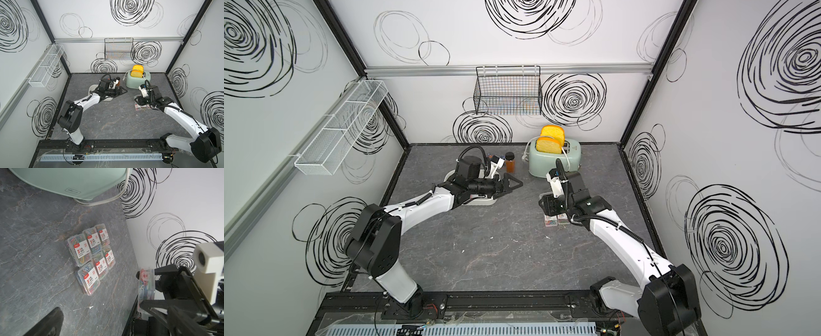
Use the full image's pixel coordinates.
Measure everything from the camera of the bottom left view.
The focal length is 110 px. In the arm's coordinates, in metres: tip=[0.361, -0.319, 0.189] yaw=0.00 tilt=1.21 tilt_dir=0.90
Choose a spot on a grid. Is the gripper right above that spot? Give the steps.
Grid: at (92, 256)
Going straight down, the gripper lands at: (22, 302)
Gap right in the image ≈ 0.136 m
Gap up in the image ≈ 0.104 m
Image right, in the arm's axes = (cos(yaw), sin(yaw)) = (cos(0.00), sin(0.00)) = (1.000, 0.000)
Image up, in the arm's axes = (-sin(yaw), cos(yaw)) = (0.000, 1.000)
Move = gap right · image right + gap up · image up = 0.136 · (1.000, 0.000) + 0.104 · (0.000, 1.000) = (0.136, 0.104) m
Target = tip + move = (0.361, -0.319) + (0.136, 0.104) = (0.497, -0.215) m
Distance to move = √(0.136² + 0.104²) = 0.171 m
Lined up (within 0.02 m)? 0.171 ≥ 0.02, so no
